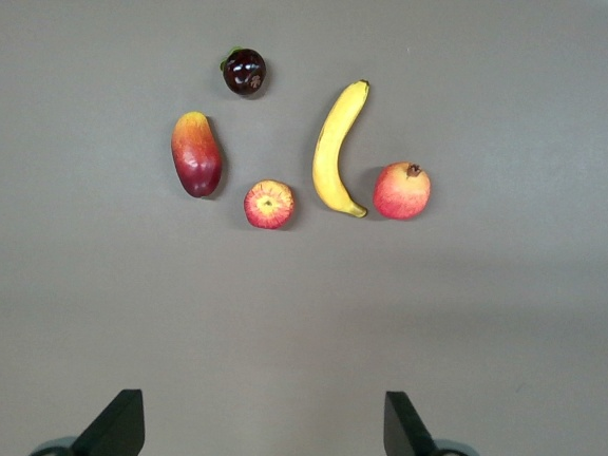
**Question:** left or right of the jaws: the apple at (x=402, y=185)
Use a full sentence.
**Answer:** To line up with the apple at (x=402, y=185), the gripper must shift right.

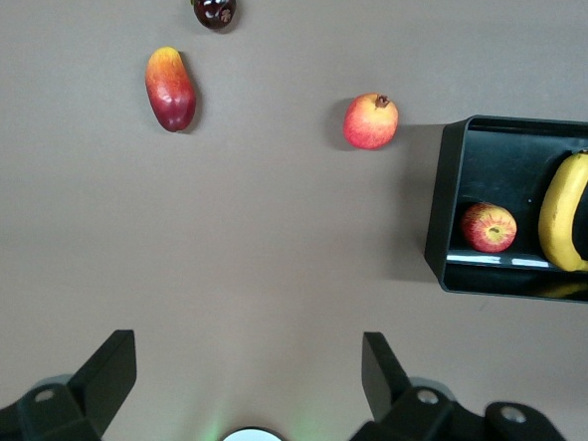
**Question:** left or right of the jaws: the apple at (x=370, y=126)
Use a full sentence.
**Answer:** To line up with the apple at (x=370, y=126), the gripper must shift right.

